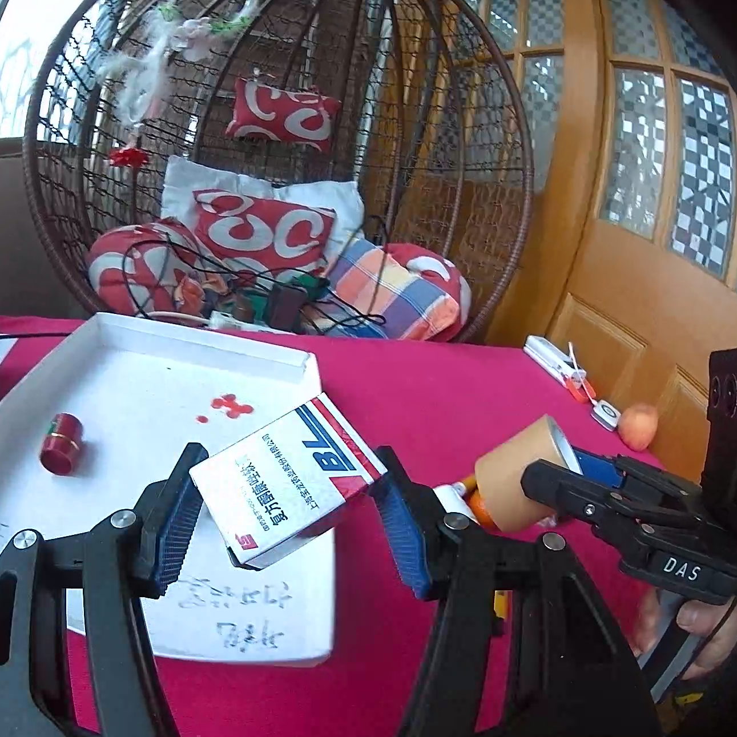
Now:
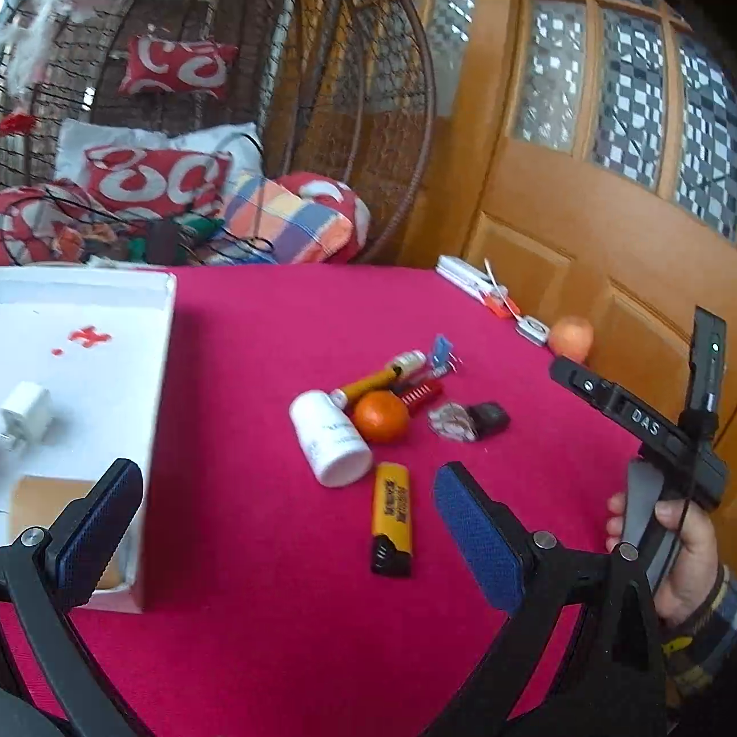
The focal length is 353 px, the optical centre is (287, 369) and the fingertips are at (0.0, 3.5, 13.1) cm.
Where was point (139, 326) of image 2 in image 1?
[278, 400]
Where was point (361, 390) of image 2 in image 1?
[477, 480]
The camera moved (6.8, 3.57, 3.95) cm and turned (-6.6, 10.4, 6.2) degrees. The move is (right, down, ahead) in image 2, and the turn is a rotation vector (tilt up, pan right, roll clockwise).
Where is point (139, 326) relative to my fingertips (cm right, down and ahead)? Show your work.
In image 1: (278, 400)
Lens distortion: too large to triangulate
Depth by eye ≈ 31.2 cm
Right of the camera ≈ -14.1 cm
Down from the camera ≈ -4.1 cm
Offset = (right, down, depth) - fingertips = (-14.1, -4.1, 31.2) - (0.0, 3.5, 13.1) = (-14.1, -7.6, 18.1) cm
Between the fingers? no
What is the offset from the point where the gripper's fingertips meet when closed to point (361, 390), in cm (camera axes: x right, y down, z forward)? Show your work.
In image 1: (477, 480)
Lens distortion: too large to triangulate
Depth by eye ≈ 26.9 cm
Right of the camera = (x - centre x) * depth / focal length = (361 - 287) * 26.9 / 353 = 5.6 cm
Down from the camera = (y - centre y) * depth / focal length = (390 - 369) * 26.9 / 353 = 1.6 cm
Offset = (right, down, depth) - fingertips = (5.6, 1.6, 26.9) - (0.0, 3.5, 13.1) = (5.6, -1.9, 13.8) cm
Between the fingers? no
